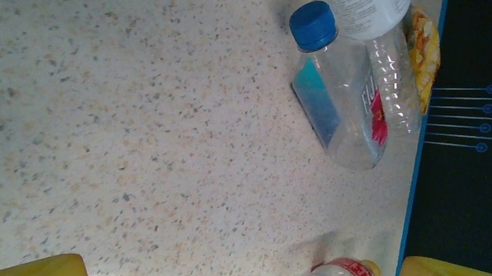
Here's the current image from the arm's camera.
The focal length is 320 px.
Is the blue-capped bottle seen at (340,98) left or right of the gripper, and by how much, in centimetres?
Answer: right: 7.5
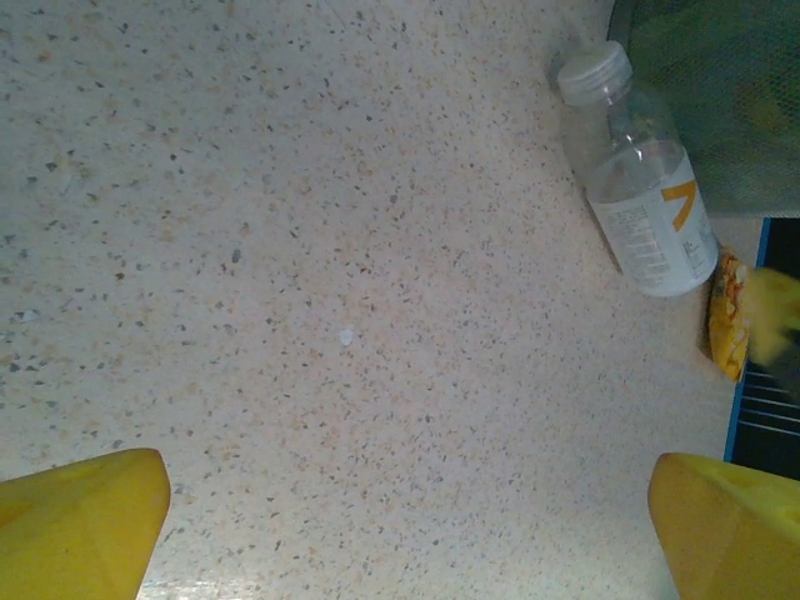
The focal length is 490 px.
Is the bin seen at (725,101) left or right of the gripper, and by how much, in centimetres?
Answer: right: 20.7
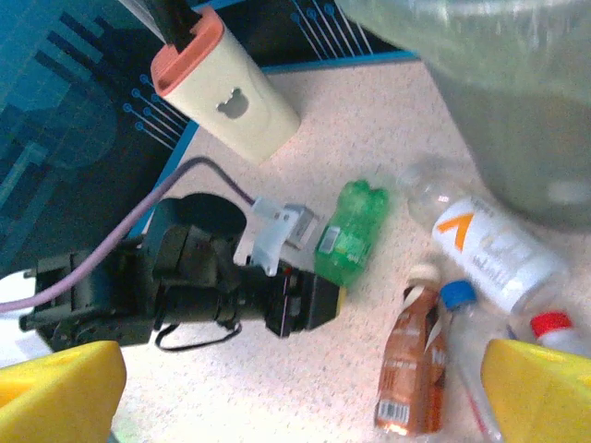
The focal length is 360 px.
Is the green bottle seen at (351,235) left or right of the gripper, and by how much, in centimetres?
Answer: right: 5.9
